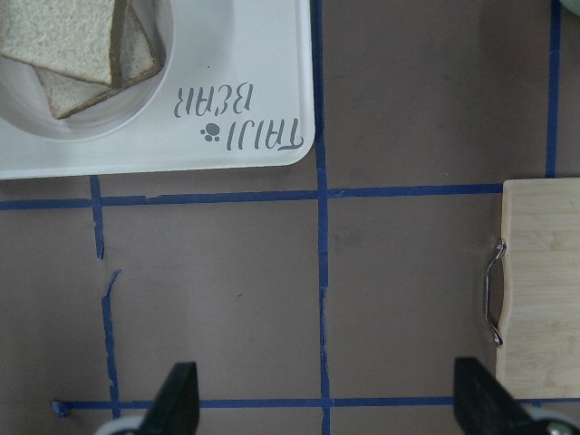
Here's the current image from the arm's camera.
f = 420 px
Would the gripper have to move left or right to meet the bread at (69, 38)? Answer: left
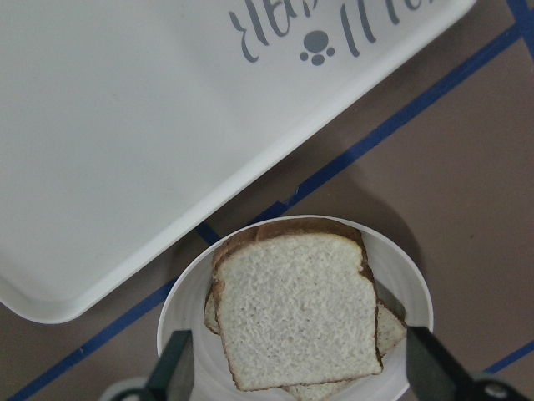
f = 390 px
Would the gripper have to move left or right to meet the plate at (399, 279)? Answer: right
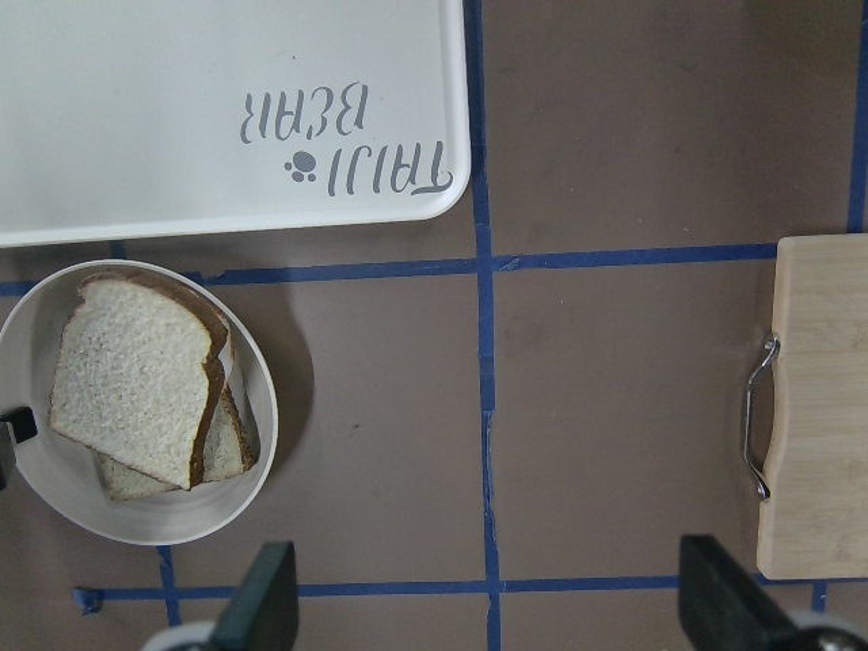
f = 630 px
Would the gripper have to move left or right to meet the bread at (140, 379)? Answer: left
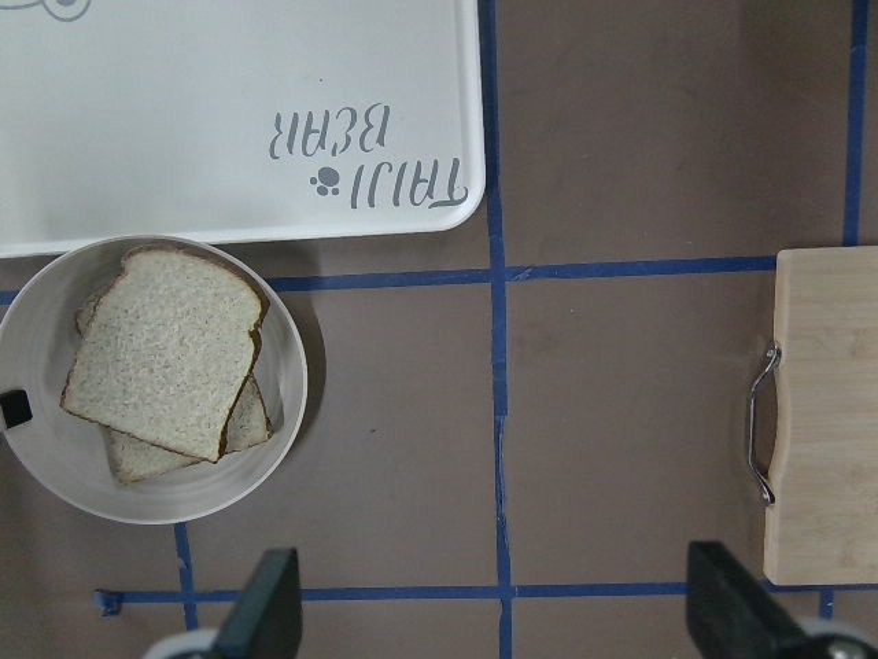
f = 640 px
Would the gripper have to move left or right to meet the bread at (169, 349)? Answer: left
